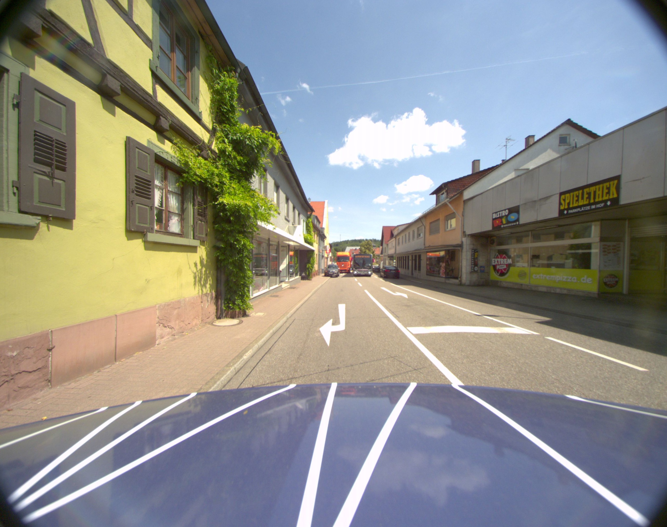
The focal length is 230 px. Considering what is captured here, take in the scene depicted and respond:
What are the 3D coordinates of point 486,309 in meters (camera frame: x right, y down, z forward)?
(5.81, 1.67, 8.96)

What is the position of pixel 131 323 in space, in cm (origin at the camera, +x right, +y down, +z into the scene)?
(-319, 90, 367)

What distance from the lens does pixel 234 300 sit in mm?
6341

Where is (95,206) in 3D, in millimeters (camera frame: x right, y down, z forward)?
(-3179, -788, 3114)

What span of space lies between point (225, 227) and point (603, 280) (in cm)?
1413

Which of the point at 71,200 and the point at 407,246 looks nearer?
the point at 71,200

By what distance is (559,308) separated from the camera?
858 cm

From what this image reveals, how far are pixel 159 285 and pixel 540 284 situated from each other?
16007 millimetres

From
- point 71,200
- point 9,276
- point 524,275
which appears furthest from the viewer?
point 524,275

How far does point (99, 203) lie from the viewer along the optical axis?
10.4ft

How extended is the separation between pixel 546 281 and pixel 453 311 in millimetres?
7443

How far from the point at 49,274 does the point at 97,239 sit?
0.67 meters

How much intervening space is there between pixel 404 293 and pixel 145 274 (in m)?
11.9

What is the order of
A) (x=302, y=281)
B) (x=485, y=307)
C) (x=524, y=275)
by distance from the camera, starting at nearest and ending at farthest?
(x=485, y=307), (x=524, y=275), (x=302, y=281)

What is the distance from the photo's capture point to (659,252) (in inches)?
379

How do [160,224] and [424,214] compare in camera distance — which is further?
[424,214]

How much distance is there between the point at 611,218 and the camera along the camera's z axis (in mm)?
8689

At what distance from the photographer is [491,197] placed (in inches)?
550

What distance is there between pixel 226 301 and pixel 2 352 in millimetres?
3931

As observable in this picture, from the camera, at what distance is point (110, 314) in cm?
337

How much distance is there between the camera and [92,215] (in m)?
3.08

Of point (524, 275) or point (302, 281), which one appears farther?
point (302, 281)

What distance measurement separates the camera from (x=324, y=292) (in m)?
14.3
